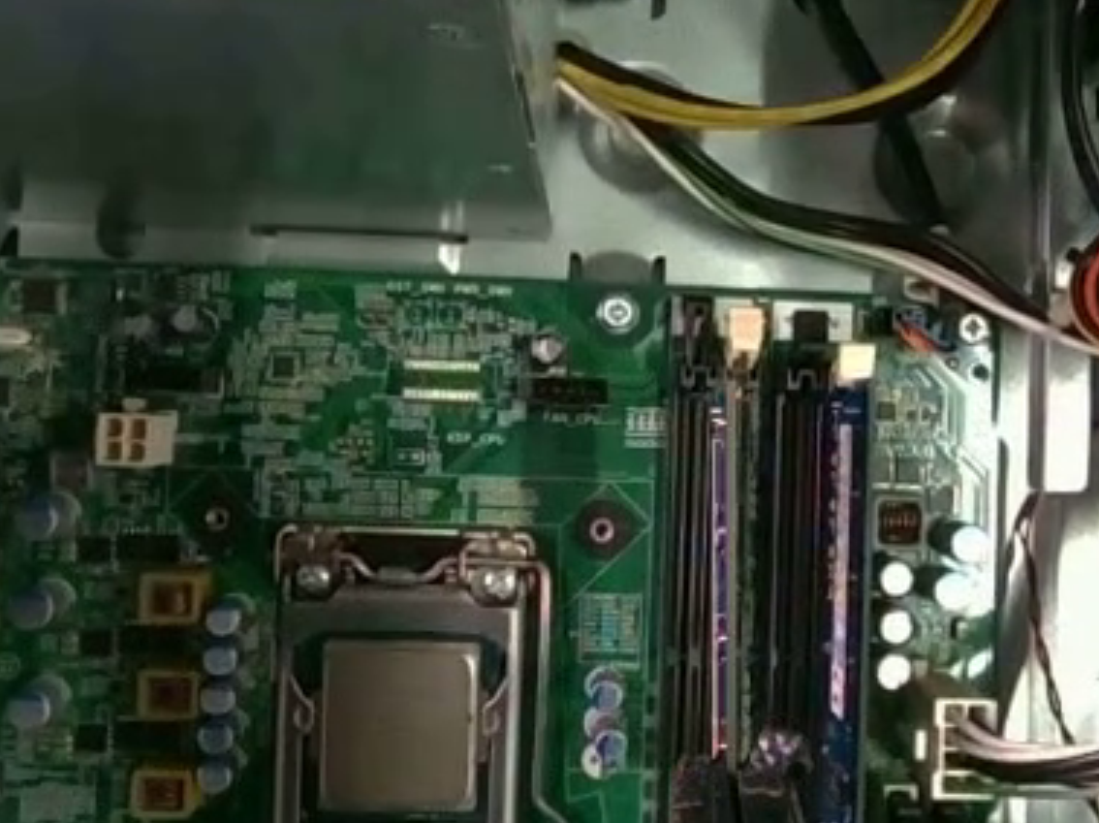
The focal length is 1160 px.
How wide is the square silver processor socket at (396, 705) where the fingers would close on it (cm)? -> About 3 cm.
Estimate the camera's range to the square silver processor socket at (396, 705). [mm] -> About 219 mm.
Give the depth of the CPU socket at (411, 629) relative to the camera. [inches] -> About 9 in.
